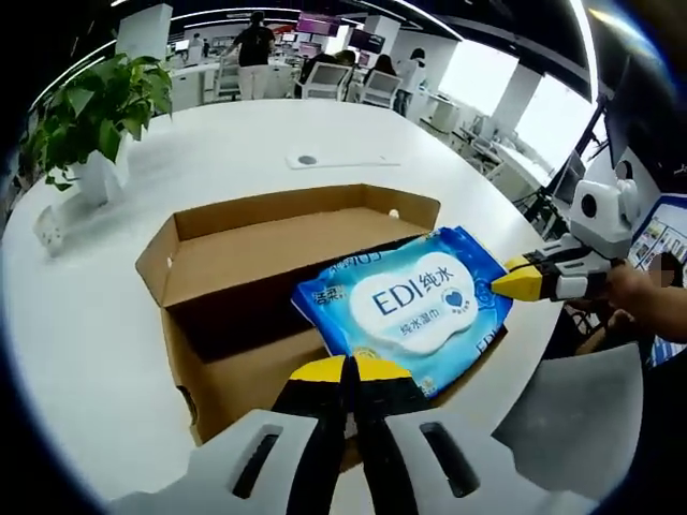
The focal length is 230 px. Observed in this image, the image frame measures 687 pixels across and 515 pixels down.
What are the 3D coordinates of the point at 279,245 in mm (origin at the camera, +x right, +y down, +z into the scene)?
(-74, -11, 226)

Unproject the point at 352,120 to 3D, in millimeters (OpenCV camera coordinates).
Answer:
(4, -490, 721)

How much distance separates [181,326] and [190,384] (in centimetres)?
5.3

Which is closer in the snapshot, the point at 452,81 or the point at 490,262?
the point at 490,262

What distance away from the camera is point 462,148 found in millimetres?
3613

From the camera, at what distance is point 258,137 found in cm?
48.7

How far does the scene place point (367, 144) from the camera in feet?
1.97

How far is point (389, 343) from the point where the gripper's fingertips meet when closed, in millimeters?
30

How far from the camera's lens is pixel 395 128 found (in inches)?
31.22

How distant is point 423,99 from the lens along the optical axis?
3.36 metres

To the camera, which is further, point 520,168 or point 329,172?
point 520,168

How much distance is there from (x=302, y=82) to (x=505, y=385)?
2862mm

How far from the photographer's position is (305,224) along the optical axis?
28.6cm

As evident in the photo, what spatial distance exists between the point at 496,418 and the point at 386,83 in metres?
3.41

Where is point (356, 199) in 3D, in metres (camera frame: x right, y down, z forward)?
(0.009, -0.093, 0.365)

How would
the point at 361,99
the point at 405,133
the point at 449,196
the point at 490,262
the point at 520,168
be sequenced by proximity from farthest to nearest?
the point at 361,99 > the point at 520,168 > the point at 405,133 > the point at 449,196 > the point at 490,262

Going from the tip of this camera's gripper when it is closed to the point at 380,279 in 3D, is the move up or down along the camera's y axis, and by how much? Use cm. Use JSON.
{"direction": "up", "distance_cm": 3.3}

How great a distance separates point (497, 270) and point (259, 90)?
2.92 m

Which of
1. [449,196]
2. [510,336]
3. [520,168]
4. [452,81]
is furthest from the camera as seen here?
[452,81]

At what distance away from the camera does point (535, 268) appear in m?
0.15

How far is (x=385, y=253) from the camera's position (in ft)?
0.59

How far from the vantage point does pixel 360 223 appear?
28.8 cm

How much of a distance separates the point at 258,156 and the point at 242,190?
0.429ft

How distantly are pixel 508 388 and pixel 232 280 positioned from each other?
1.267 feet

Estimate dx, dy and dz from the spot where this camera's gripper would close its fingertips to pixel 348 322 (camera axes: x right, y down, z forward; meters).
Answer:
(0.001, -0.007, 0.019)

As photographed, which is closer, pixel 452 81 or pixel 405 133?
pixel 405 133

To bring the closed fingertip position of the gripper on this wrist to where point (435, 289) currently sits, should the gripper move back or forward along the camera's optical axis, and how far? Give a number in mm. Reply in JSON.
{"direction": "forward", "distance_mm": 42}
